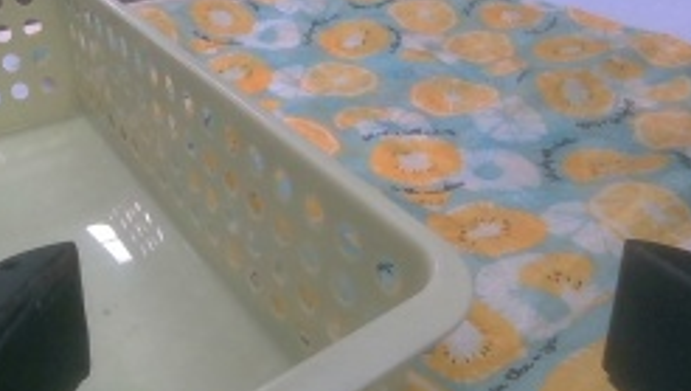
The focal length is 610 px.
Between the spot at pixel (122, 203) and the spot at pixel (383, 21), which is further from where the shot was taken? spot at pixel (383, 21)
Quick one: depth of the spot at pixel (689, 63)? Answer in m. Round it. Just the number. 0.40
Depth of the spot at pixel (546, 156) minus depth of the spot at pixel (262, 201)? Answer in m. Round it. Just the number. 0.13
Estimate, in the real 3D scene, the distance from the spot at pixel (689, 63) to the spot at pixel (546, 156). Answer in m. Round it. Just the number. 0.15
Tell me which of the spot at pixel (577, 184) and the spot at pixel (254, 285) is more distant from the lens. spot at pixel (577, 184)
